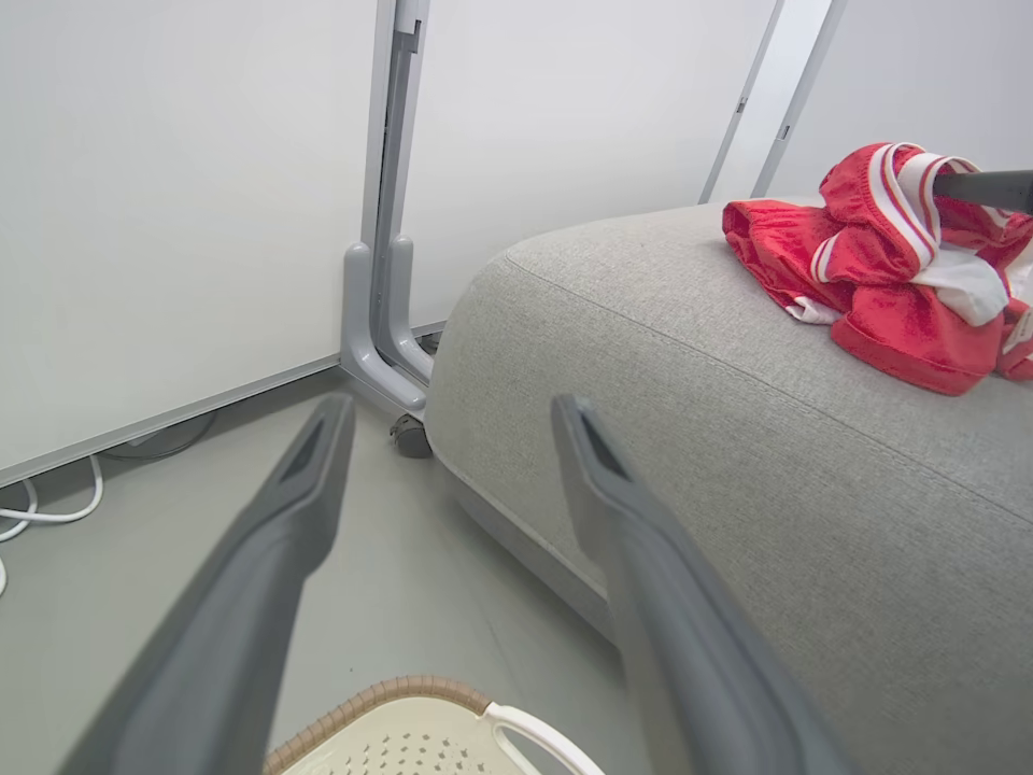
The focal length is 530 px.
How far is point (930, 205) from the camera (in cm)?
33.2
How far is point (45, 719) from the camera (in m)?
0.40
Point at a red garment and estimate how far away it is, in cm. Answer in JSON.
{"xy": [892, 265], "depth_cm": 33.2}
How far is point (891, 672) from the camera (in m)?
0.29
